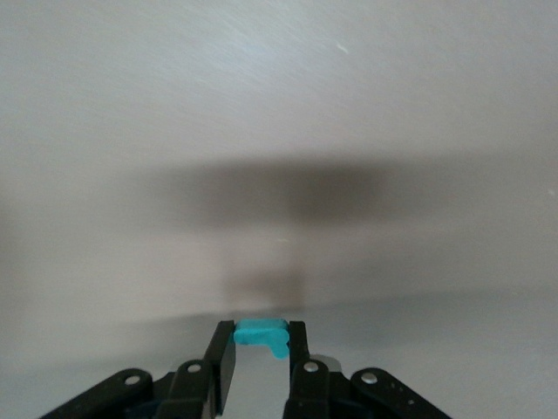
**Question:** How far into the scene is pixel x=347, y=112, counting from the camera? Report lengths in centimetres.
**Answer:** 14.1 centimetres.

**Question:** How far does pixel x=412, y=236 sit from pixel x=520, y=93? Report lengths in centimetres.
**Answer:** 7.4 centimetres.

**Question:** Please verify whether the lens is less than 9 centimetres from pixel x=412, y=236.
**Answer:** No.

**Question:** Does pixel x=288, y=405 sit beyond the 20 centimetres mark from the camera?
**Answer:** No.

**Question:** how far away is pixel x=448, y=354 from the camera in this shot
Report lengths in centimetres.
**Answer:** 17.3 centimetres.

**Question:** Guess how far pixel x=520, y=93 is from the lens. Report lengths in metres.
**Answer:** 0.139 metres.

